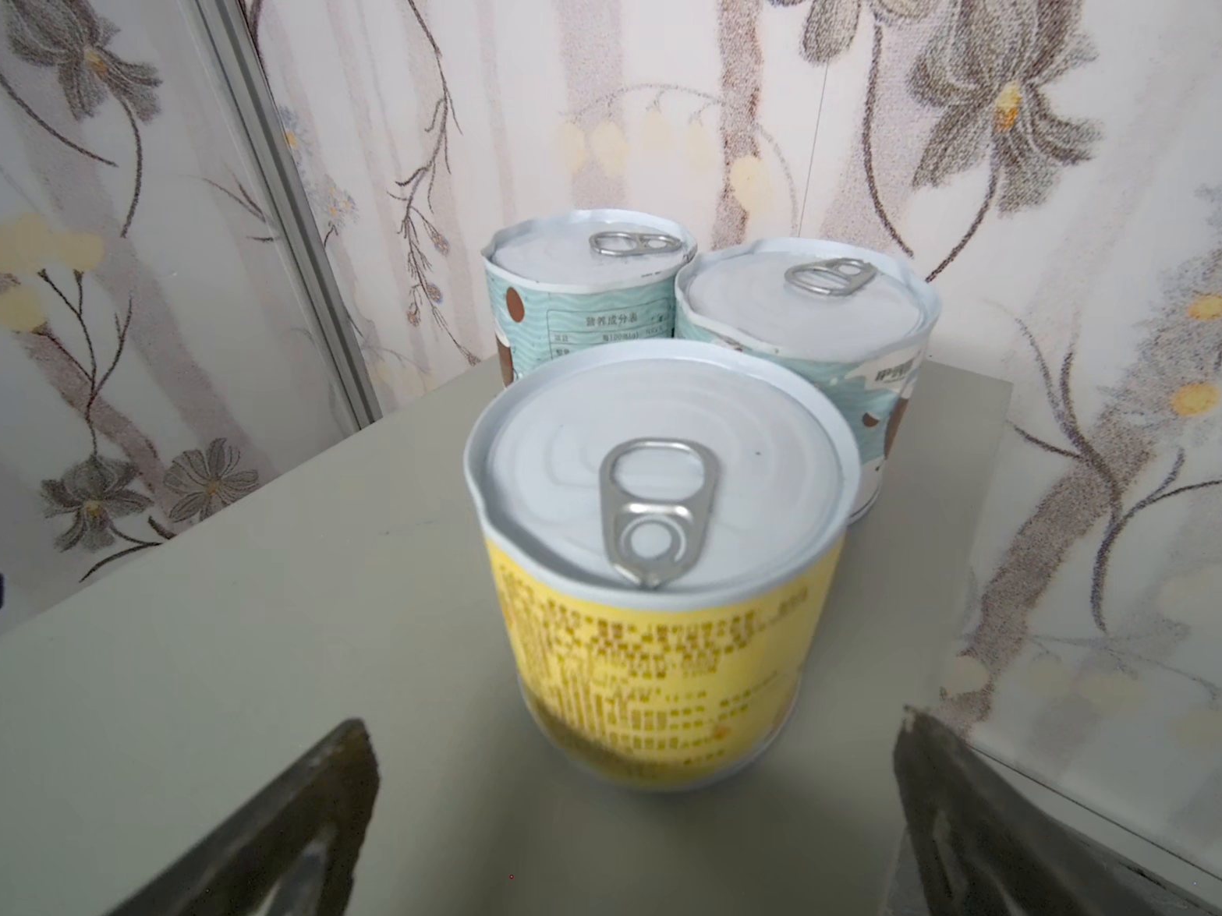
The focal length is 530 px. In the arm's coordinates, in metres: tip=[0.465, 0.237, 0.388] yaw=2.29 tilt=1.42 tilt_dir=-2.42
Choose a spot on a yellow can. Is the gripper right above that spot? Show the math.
Yellow can: pixel (664, 648)
Going straight down, the gripper lands at: (628, 751)
Offset right in the picture ≈ 0.007 m
Offset up in the picture ≈ 0.003 m
Picture right, in the arm's axes = (cos(yaw), sin(yaw)) = (cos(2.29), sin(2.29)) = (-0.659, 0.752)
Picture up, in the arm's axes = (-sin(yaw), cos(yaw)) = (-0.752, -0.659)
Move = offset right · picture right + offset up · picture up = 0.007 · (-0.659, 0.752) + 0.003 · (-0.752, -0.659) = (-0.007, 0.003) m
Target = tip + move = (0.465, 0.237) + (-0.007, 0.003) = (0.458, 0.240) m
Length of the move = √((-0.007)² + 0.003²) = 0.008 m
Lined up (within 0.02 m)? 0.008 < 0.02, so yes
